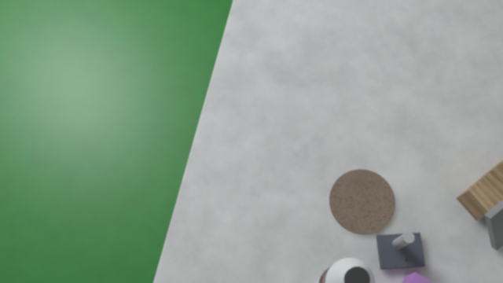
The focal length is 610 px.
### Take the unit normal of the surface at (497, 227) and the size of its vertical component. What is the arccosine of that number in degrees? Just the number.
52

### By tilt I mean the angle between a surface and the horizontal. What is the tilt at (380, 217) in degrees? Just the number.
0

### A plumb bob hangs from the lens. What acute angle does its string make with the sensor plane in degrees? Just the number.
72

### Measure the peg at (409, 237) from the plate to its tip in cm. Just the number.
6

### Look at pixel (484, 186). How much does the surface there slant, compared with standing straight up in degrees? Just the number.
90

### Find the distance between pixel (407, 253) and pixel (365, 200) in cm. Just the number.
10

